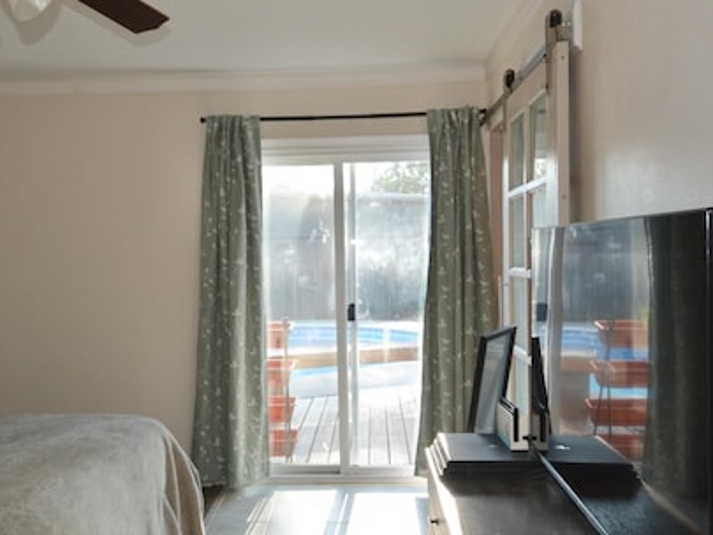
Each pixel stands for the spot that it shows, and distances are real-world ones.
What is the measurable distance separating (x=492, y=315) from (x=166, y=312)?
1.91 meters

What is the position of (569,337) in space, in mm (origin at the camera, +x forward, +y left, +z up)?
(1533, -493, -162)

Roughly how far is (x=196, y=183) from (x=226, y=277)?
604 mm

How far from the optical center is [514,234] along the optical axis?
3081mm

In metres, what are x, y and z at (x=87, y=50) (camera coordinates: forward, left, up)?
(3.23, 1.39, 1.12)

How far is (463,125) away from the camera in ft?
11.9

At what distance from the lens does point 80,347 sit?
12.6ft

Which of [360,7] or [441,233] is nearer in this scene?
[360,7]

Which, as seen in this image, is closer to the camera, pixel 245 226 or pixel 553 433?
pixel 553 433

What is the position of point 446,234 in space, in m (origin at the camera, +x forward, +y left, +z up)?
(3.65, -0.50, 0.18)

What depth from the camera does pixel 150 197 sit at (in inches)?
149

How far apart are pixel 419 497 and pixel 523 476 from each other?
6.43 feet

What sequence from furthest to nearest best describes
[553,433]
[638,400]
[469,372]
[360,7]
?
[469,372] → [360,7] → [553,433] → [638,400]

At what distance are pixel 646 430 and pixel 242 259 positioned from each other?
283cm

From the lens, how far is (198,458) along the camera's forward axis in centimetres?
367

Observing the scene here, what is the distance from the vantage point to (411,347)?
12.9ft

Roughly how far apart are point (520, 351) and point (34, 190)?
2.95 m

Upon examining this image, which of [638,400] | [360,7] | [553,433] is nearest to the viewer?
[638,400]

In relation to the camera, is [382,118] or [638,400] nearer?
[638,400]

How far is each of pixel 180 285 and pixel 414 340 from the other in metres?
1.45

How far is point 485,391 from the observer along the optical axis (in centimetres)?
211

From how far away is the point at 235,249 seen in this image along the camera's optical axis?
3.67m

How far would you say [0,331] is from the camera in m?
3.84
